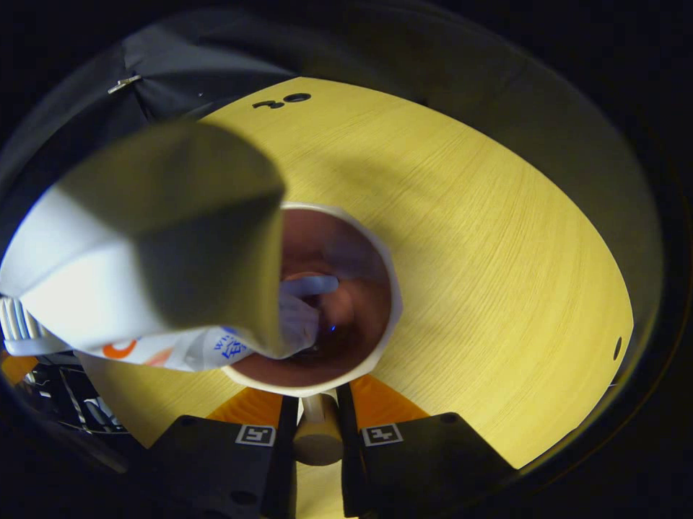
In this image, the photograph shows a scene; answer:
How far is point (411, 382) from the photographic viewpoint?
17.0 centimetres

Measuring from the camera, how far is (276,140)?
0.967 ft

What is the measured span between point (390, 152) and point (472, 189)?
117 millimetres

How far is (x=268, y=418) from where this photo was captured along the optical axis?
0.229ft

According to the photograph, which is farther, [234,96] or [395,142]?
[234,96]

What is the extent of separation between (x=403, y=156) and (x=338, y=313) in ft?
0.79

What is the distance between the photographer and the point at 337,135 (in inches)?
11.53

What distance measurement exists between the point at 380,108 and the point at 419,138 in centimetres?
11.2

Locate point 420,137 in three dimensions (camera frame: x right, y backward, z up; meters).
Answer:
(0.117, -0.290, 0.204)

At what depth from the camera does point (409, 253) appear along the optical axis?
218mm

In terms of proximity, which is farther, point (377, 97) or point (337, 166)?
point (377, 97)

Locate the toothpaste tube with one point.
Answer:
(154, 245)

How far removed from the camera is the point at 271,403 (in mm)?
82

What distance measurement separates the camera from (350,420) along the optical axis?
7.3cm

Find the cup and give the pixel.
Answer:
(382,317)

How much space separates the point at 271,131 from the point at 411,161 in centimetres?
22.1

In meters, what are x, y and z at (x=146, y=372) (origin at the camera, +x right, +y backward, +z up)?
(-0.226, -0.162, -0.150)

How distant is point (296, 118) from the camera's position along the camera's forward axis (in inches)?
12.54

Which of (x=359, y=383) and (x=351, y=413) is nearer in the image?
(x=351, y=413)
